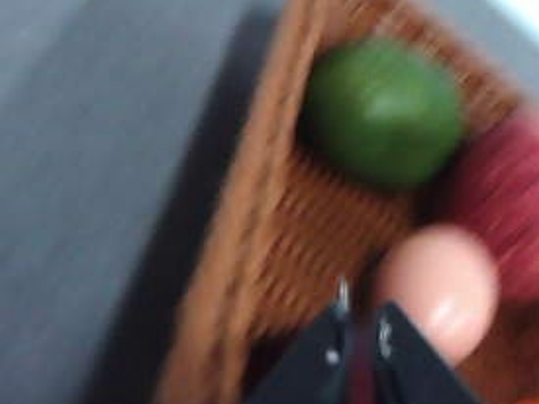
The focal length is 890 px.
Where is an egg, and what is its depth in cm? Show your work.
Location: (436, 293)
Opposite edges: (397, 245), (489, 325)
Apparent span = √((489 - 397)² + (325 - 245)²) = 122 px
Physical span ≈ 4.1 cm
Distance = focal length × physical span / apparent span = 890 × 4.1 / 122 = 29.9 cm
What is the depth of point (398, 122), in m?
0.344
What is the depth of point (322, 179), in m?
0.354
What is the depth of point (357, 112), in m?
0.340
